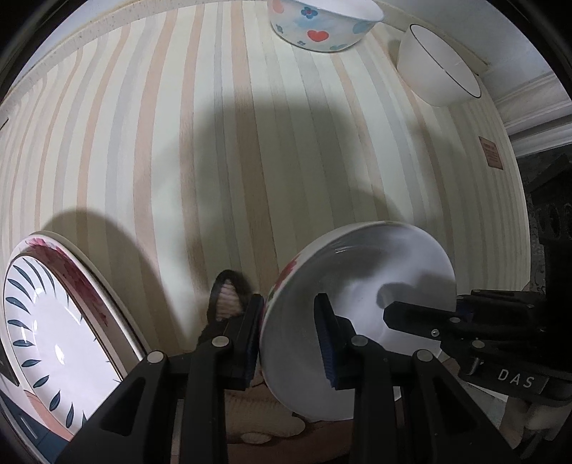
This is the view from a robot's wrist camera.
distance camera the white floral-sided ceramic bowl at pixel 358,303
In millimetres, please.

141 millimetres

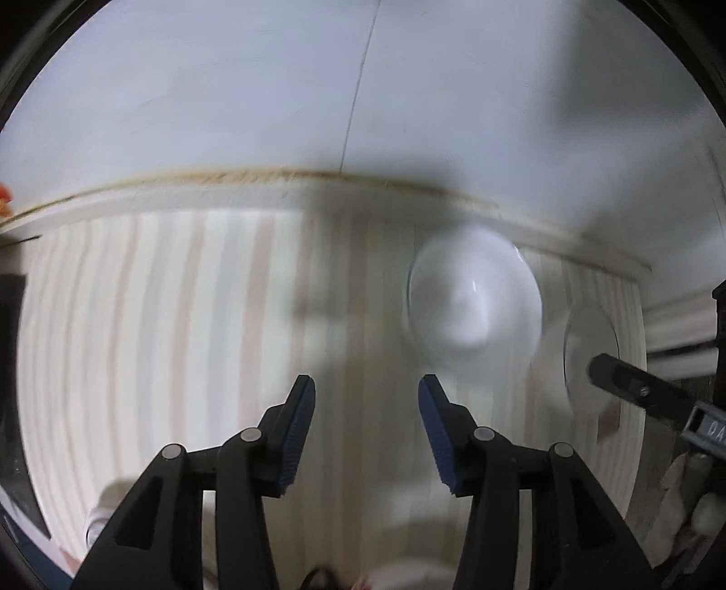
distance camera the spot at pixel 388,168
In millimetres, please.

185 millimetres

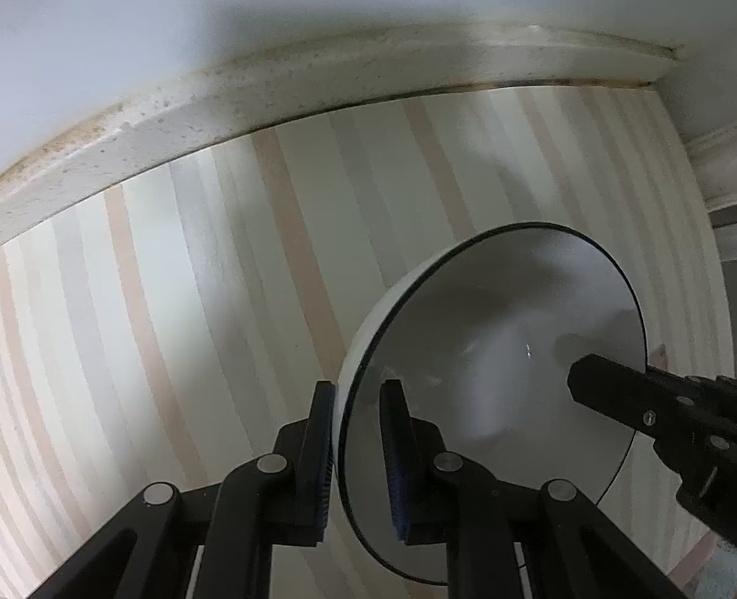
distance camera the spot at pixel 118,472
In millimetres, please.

148 millimetres

